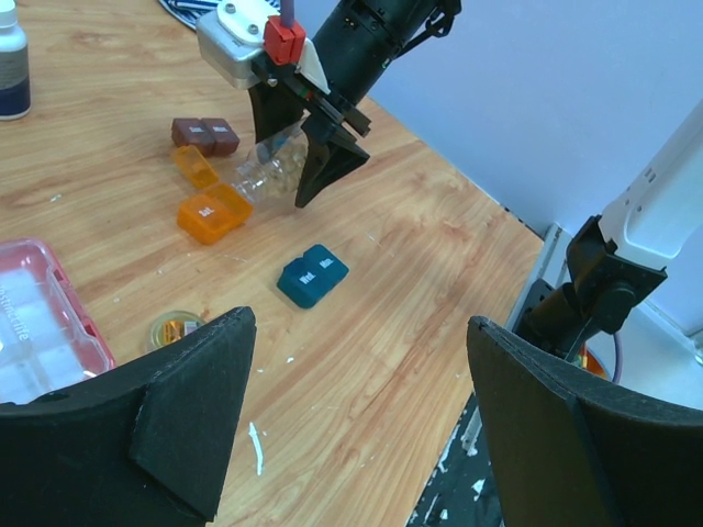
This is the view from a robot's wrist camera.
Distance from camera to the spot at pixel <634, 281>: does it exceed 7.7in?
yes
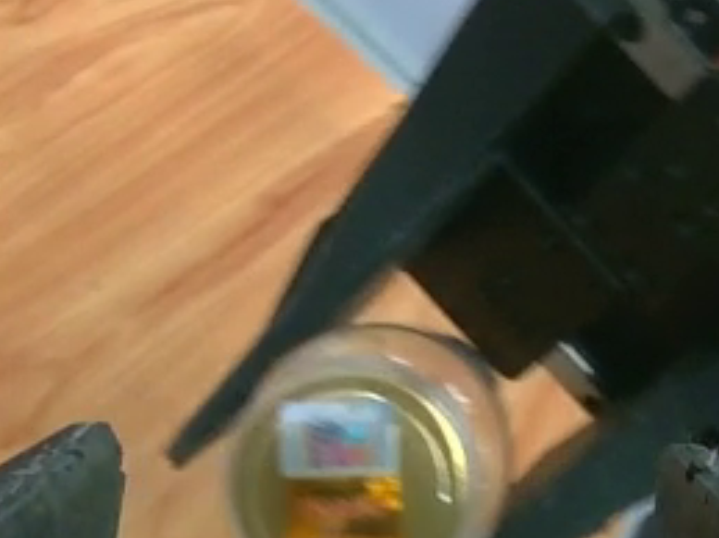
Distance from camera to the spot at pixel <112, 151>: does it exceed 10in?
yes
